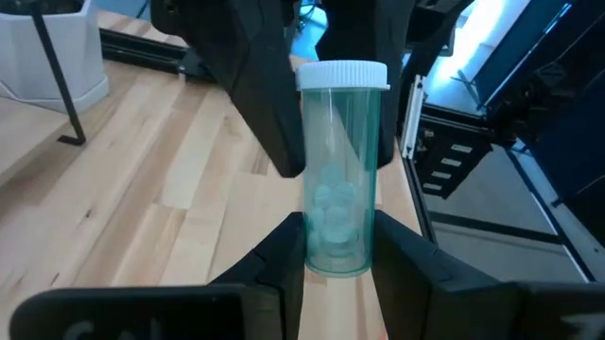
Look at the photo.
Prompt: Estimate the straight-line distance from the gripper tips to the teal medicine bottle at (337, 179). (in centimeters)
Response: 2.7 centimeters

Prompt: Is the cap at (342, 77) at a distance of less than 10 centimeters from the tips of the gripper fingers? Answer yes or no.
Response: yes

